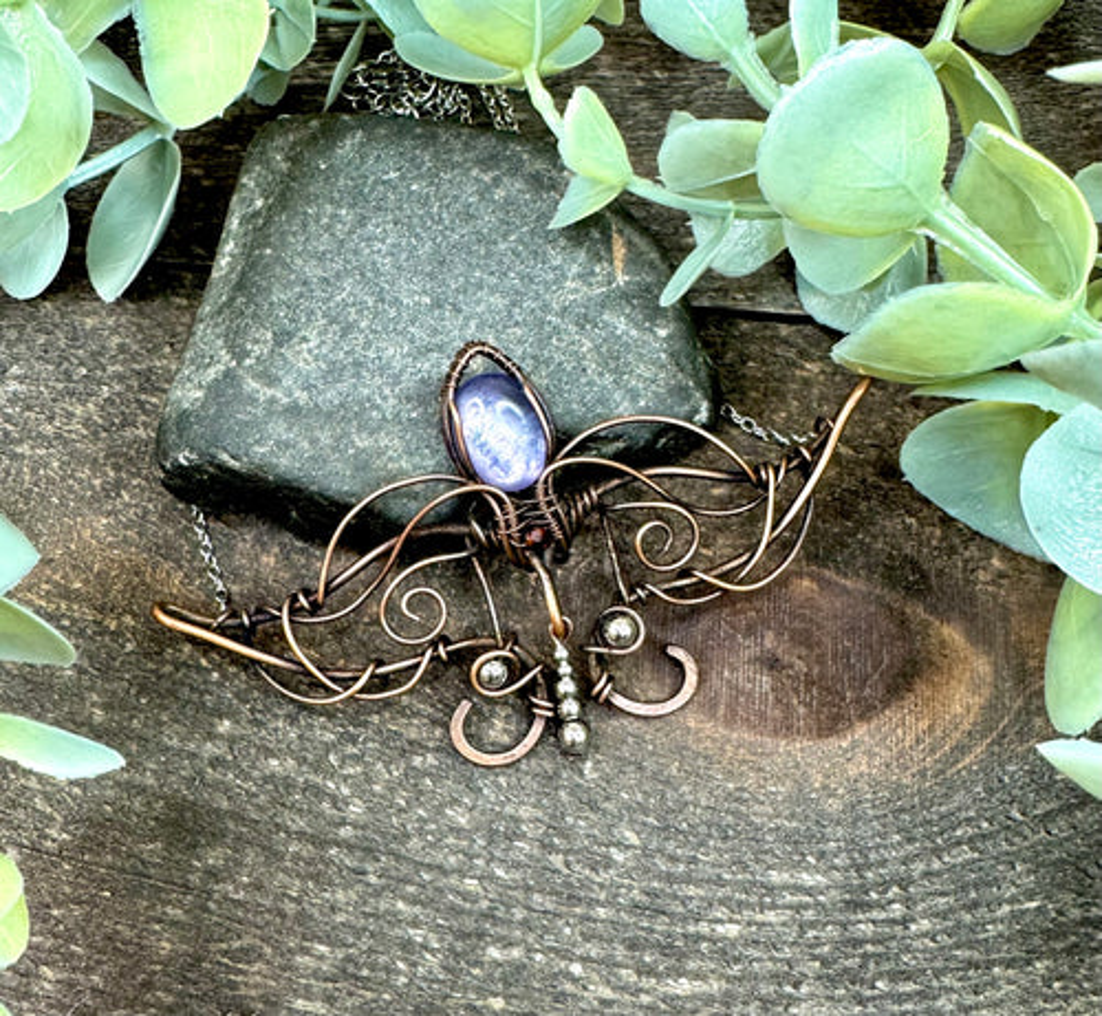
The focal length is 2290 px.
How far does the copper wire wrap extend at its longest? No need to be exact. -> Around 3 inches, longest side.
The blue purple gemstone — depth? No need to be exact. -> I'd say 11 inches.
